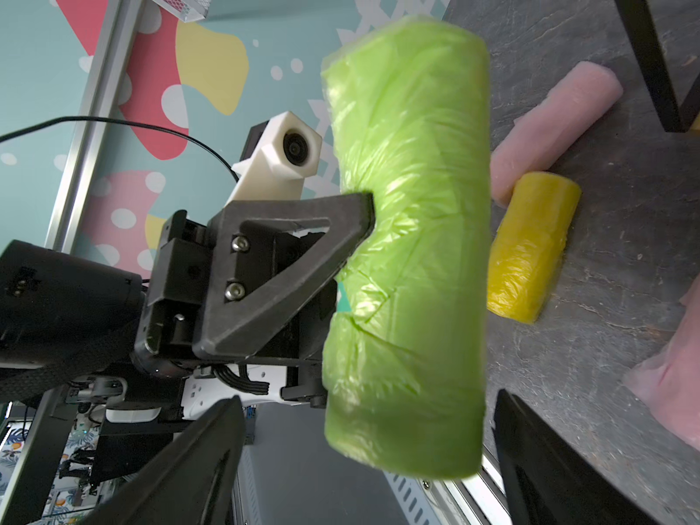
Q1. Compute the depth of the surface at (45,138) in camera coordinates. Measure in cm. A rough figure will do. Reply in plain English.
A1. Approximately 41 centimetres.

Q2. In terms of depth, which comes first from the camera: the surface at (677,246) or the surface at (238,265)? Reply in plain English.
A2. That's the surface at (238,265).

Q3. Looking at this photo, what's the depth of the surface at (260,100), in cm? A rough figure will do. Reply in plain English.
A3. I'd estimate 49 centimetres.

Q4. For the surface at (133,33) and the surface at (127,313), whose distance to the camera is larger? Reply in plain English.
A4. That's the surface at (133,33).

